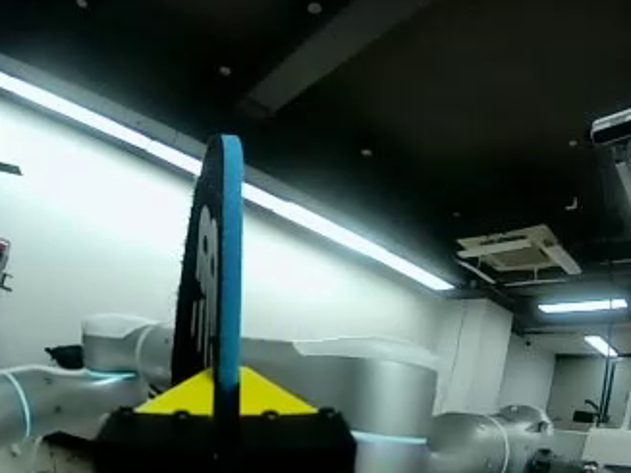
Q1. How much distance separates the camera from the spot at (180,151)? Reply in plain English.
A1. It's 2.89 m away.

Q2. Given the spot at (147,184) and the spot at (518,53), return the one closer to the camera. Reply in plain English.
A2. The spot at (518,53) is the nearer one.

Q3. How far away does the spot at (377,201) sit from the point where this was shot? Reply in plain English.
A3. That's 4.04 m.

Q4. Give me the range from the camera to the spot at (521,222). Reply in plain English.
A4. About 3.66 m.

